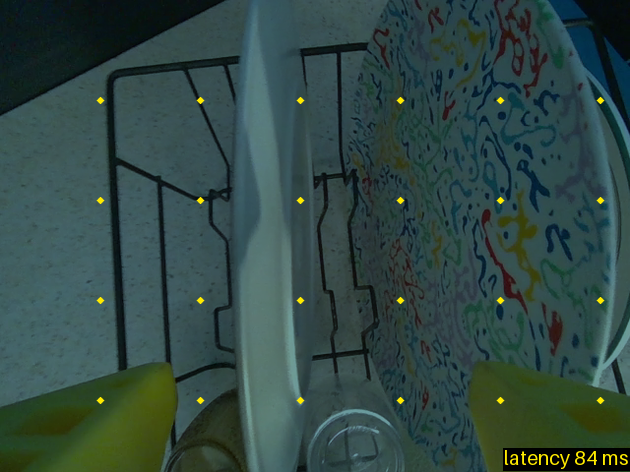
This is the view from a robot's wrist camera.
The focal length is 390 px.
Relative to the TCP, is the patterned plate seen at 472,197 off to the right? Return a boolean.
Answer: True
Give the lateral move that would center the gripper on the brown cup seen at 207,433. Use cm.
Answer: left 6.5
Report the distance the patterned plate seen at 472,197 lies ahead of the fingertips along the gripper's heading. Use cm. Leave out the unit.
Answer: 8.6
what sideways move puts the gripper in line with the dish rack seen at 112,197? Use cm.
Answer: left 12.4
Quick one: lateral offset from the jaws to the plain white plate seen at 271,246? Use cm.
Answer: left 1.4
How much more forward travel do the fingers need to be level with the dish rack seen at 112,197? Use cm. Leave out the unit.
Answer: 14.8
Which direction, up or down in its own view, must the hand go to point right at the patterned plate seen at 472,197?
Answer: up
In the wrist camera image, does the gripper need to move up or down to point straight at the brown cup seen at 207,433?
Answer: down
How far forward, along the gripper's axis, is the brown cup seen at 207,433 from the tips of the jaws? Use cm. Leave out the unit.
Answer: 8.2
